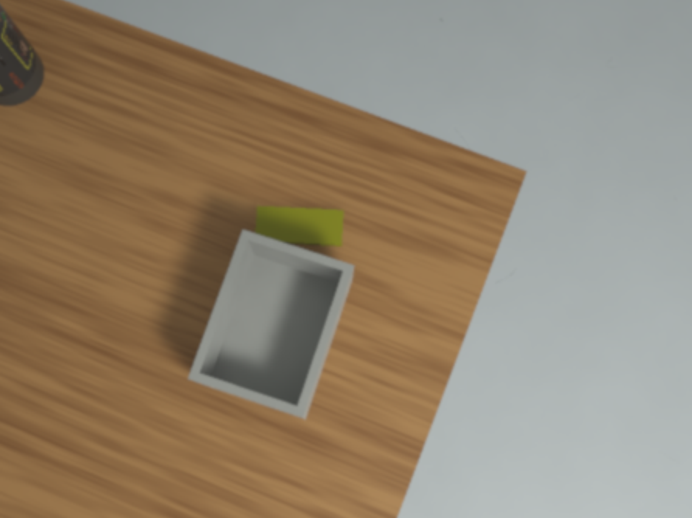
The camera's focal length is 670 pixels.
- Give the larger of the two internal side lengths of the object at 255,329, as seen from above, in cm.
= 9.0
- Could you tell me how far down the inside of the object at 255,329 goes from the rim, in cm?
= 3.6
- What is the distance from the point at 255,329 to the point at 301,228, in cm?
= 7.8
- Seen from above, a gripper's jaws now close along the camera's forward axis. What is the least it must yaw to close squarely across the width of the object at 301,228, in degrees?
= 3
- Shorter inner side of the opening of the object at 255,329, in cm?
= 6.4
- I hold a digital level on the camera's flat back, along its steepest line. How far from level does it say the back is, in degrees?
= 15
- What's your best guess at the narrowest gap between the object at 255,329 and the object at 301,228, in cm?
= 0.5
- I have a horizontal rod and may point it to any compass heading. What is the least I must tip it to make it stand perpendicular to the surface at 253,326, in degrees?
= 90
